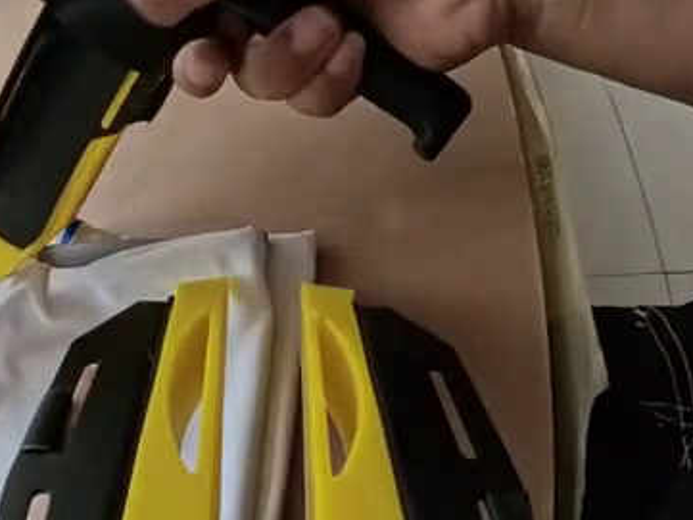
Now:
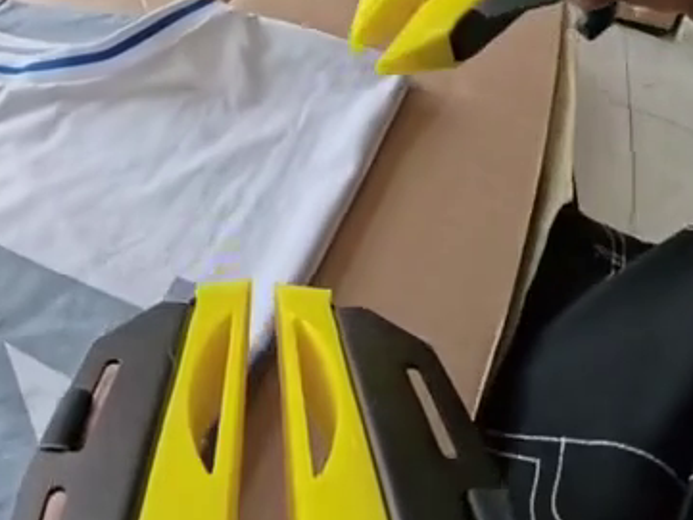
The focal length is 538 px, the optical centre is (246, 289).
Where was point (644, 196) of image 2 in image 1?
[627, 103]
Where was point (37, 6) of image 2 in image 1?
out of view
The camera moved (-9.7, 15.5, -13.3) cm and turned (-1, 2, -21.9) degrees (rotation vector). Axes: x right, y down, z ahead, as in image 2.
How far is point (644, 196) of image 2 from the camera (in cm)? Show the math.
Match in image 1: (627, 103)
Lens distortion: too large to triangulate
Estimated depth ≈ 123.2 cm
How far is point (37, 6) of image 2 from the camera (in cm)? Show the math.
Match in image 1: out of view, so can't triangulate
Estimated depth ≈ 53.8 cm
